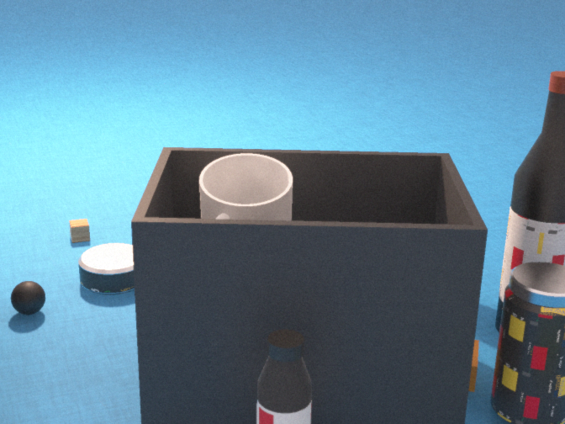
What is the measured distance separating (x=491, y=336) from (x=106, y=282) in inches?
18.18

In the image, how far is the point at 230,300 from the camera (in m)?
0.769

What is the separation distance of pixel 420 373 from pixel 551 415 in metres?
0.144

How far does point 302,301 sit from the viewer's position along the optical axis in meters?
0.768

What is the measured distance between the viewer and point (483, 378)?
93.0 cm

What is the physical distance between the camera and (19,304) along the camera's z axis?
1.013 metres

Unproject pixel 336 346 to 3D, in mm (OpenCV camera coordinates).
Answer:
(48, 119, 785)

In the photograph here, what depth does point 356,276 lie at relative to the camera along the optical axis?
0.758 metres

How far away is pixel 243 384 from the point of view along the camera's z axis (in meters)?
0.802

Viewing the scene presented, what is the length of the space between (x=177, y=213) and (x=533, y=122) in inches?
42.73

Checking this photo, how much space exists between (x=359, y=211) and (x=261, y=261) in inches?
8.53

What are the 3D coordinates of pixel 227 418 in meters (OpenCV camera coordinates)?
(-0.051, 0.192, 0.816)

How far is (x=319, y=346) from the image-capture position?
78.5 cm

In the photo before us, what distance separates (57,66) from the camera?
2.194 metres

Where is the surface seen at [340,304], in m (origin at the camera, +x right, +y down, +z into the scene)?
(0.050, 0.080, 0.769)

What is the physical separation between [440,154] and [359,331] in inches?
9.39

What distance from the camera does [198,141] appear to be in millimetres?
1652
